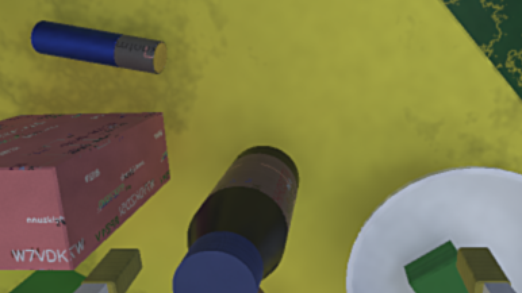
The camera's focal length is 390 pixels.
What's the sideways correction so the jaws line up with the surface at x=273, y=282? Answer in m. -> left by 0.025 m
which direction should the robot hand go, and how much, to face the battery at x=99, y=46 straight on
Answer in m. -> left by 0.110 m, up by 0.051 m
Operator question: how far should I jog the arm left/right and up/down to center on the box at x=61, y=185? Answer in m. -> left by 0.088 m, up by 0.010 m
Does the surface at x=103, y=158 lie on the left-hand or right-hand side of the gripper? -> left
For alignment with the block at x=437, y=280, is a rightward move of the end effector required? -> yes
